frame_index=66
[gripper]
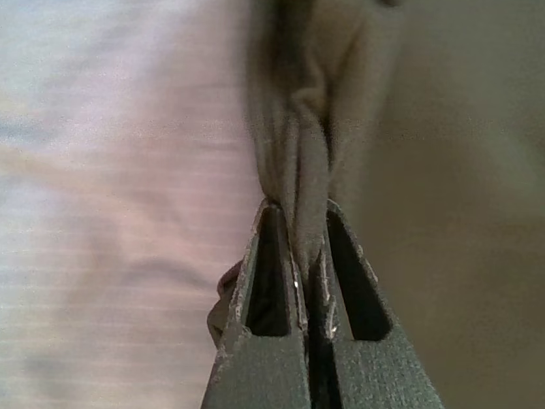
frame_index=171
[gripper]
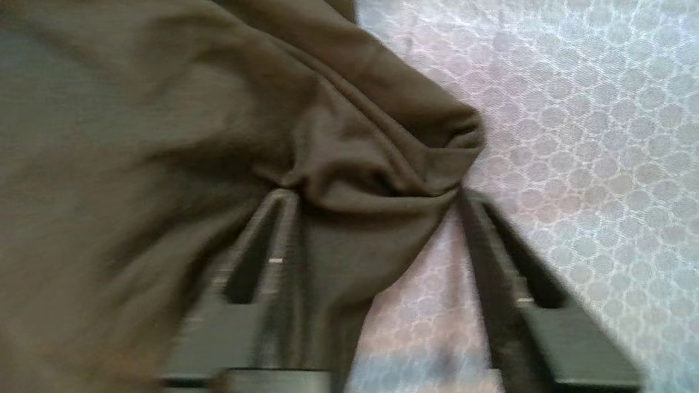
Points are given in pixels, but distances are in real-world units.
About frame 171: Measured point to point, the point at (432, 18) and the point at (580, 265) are 9.5 cm apart.
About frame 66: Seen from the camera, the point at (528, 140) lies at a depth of 15.9 cm.
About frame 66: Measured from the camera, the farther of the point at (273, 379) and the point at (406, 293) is the point at (406, 293).
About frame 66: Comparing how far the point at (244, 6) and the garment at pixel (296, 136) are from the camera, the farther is the point at (244, 6).
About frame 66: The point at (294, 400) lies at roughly 7.4 cm from the camera.
